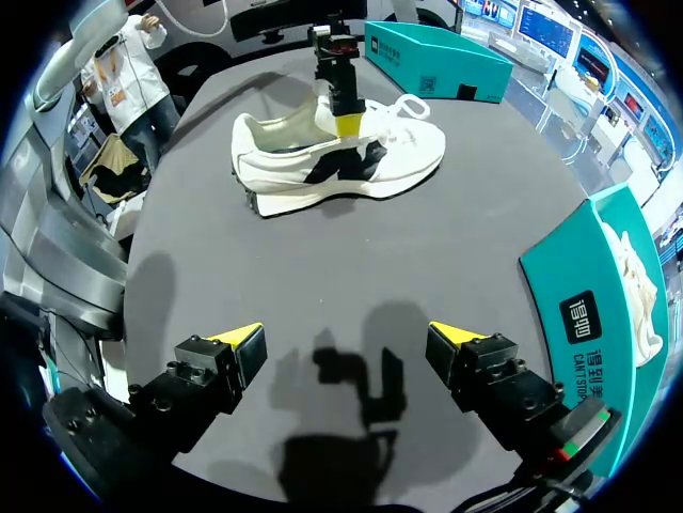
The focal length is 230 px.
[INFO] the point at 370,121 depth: 22.4 cm
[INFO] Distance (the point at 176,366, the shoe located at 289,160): 20.9 cm
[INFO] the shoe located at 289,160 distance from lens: 21.9 cm
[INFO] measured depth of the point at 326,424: 17.6 cm
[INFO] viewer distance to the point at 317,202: 29.3 cm
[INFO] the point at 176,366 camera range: 5.9 cm
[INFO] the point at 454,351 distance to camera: 7.7 cm
